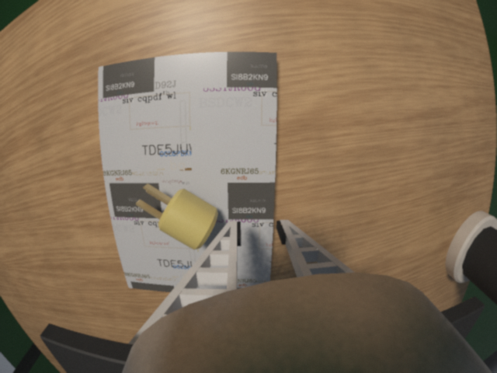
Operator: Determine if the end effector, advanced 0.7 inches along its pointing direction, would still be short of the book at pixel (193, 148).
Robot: yes
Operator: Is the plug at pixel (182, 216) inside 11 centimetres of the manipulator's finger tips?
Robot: yes
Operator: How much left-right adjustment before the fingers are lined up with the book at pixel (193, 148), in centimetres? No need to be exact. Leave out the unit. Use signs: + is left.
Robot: 4
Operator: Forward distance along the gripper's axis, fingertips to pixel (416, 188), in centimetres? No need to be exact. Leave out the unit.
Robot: 5
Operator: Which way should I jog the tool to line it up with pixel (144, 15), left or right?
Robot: left
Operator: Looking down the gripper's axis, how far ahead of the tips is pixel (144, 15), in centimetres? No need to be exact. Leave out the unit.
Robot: 5
